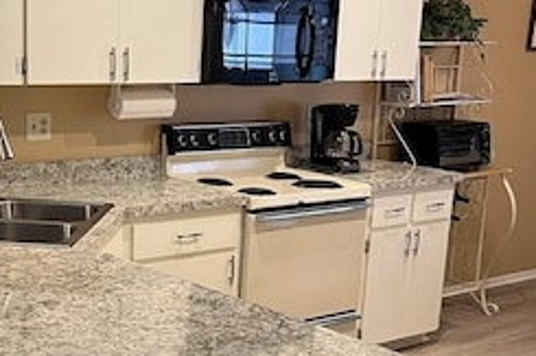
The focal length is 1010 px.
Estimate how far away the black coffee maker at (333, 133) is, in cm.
502.3
